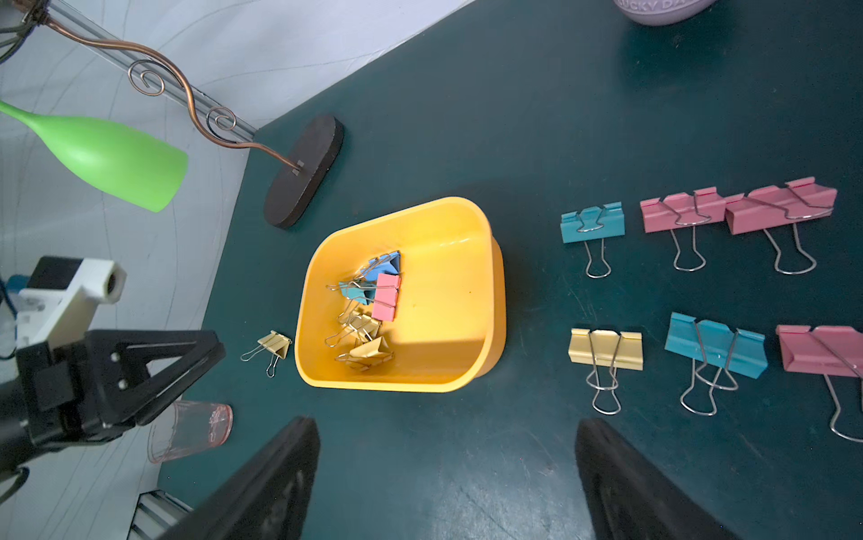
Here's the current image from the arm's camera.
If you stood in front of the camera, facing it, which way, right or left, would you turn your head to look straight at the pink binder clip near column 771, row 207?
left
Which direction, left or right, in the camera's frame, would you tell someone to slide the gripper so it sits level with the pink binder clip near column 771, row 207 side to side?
right
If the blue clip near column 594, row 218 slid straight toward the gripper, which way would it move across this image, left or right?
left
